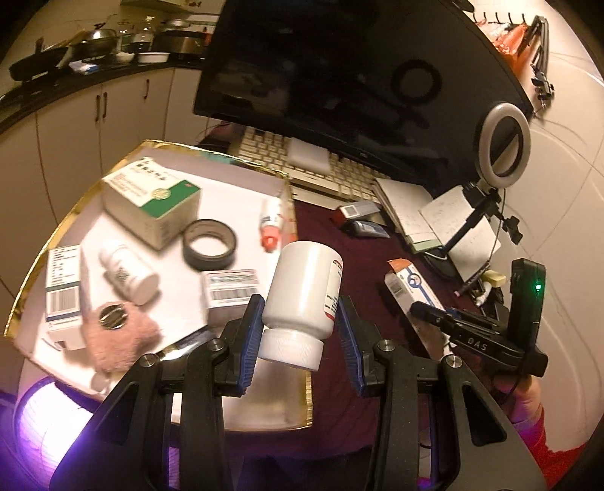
> Which is nearer to the camera, would you say: the spot at 160,132 or the spot at 287,116? Reply in plain English.
Depth-wise, of the spot at 160,132 and the spot at 287,116, the nearer is the spot at 287,116.
> How far apart are the spot at 291,225 and the spot at 167,342 in real space, point to point? I need it in centimeters. Reply in plain English.
The distance of the spot at 291,225 from the spot at 167,342 is about 17.2cm.
> distance from the spot at 287,116 to the spot at 304,181? I need it in centimeters. Reply in plain English.
In the real scene, the spot at 287,116 and the spot at 304,181 are separated by 14.2cm, point to point.
> What's the depth of the spot at 167,342 in this frame? I need it in centimeters. Reply in plain English.
In this image, the depth of the spot at 167,342 is roughly 15.0cm.
> I want to know how far the spot at 327,93 is from the camera. I need it in centimeters. Reply in plain English.
The camera depth at the spot at 327,93 is 35.4cm.
